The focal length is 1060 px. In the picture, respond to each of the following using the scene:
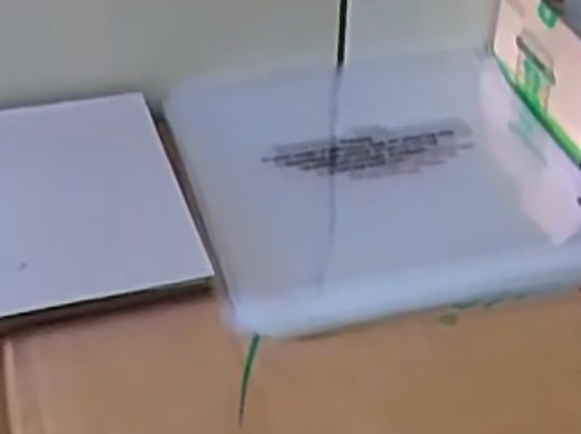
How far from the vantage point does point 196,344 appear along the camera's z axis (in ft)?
1.594

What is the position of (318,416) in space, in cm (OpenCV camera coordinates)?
(1.2, 8.5, 45.3)

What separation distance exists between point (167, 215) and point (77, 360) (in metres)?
0.093

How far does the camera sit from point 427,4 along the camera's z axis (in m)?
0.739

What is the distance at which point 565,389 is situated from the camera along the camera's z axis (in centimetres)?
47.3

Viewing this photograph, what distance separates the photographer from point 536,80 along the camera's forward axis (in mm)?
632

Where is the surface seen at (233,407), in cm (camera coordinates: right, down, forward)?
(-2.4, 8.1, 45.8)

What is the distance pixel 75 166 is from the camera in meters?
0.569

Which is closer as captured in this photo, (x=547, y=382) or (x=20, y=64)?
(x=547, y=382)

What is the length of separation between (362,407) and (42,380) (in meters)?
0.139

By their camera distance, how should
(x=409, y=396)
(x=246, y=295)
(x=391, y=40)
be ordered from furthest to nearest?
(x=391, y=40), (x=246, y=295), (x=409, y=396)

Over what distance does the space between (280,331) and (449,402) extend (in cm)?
8.5

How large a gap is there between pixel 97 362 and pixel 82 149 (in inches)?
5.76

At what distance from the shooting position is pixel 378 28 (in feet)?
2.406

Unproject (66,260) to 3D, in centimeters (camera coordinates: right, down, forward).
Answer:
(-10.6, 2.0, 51.4)

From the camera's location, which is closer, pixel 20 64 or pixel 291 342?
pixel 291 342

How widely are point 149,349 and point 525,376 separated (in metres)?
0.171

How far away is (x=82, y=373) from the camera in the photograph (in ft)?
1.557

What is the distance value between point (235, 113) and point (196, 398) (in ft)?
0.754

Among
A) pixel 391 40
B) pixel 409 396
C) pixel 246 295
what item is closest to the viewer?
pixel 409 396

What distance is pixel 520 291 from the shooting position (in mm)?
522

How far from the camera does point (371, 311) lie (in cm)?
50.5

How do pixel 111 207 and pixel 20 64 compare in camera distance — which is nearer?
pixel 111 207
